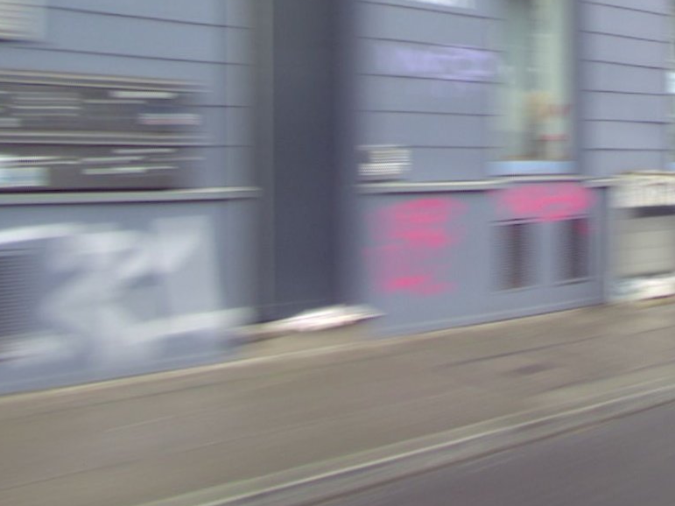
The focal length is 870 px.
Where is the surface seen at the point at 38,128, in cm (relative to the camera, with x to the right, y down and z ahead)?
(-168, -70, 529)

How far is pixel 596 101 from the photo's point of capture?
7780mm

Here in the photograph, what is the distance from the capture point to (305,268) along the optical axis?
666 cm

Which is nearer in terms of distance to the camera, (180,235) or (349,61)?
(180,235)

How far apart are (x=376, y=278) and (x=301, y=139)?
115cm

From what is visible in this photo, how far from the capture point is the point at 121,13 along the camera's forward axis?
557 cm

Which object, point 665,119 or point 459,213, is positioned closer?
point 459,213

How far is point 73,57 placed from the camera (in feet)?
17.9

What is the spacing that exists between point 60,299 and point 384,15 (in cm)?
295

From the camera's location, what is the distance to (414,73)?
22.0ft

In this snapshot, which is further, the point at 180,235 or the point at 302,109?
the point at 302,109

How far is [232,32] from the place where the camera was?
602 centimetres

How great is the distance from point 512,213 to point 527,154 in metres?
0.90

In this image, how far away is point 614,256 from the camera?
7981mm

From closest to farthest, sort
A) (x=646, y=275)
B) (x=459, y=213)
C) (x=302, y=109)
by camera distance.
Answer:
(x=302, y=109), (x=459, y=213), (x=646, y=275)

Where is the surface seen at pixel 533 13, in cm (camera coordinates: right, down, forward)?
(193, -227, 827)

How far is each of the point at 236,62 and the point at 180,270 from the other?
1473 mm

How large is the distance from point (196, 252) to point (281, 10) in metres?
1.84

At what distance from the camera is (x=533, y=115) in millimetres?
8260

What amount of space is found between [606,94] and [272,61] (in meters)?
3.33

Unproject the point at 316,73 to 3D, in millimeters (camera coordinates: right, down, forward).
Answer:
(-153, -1307, 6581)

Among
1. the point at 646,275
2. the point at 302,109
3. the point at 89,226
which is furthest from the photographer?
the point at 646,275

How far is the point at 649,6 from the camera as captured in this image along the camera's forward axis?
8.04 m
